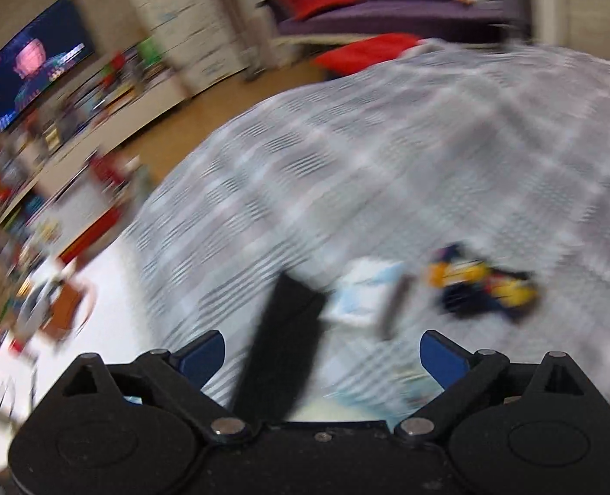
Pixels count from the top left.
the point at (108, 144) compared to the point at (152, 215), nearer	point at (152, 215)
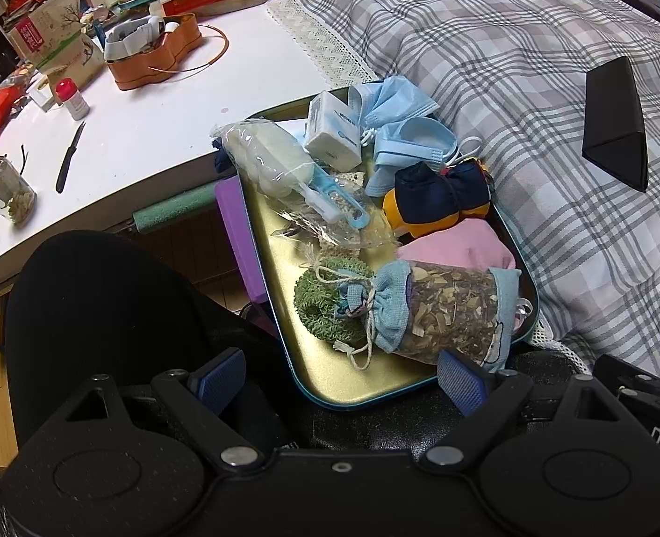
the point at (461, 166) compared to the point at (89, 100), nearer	point at (461, 166)
